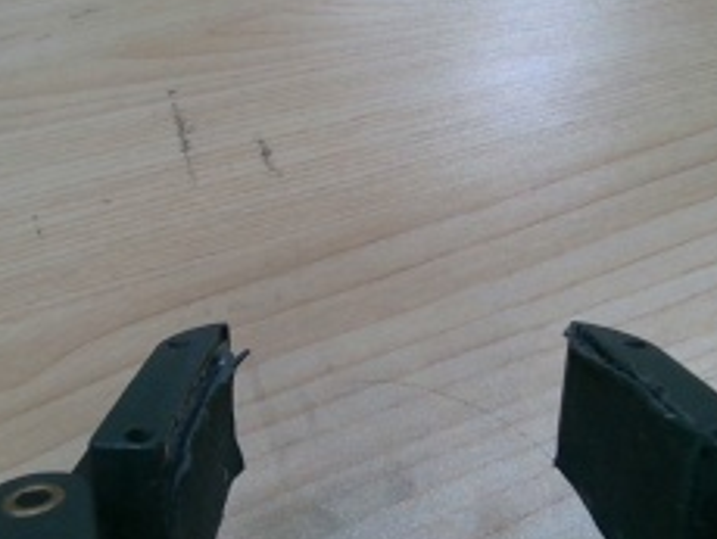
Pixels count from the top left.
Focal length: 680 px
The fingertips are 2.9 cm off the table.
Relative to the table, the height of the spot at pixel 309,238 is 0.0 cm.
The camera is 12.9 cm above the table.
